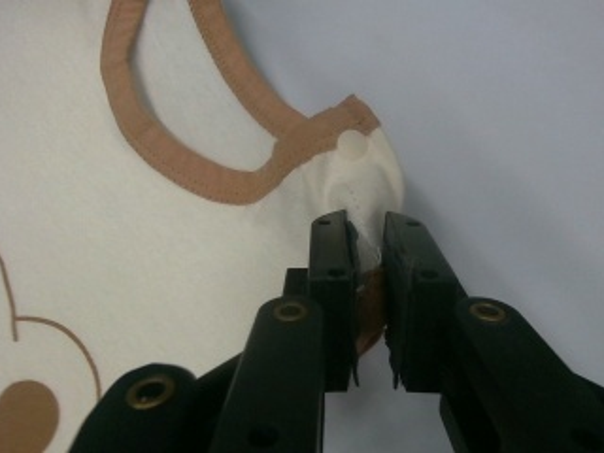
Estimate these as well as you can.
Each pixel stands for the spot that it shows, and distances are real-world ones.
Any idea how far the point at 268,140 is from the point at 214,121?
About 0.024 m
How far apart, point to point, are the point at 512,100 and the point at 189,31?
About 0.136 m
Estimate the real-world distance between the point at 603,112 and the point at 100,216.
About 0.210 m
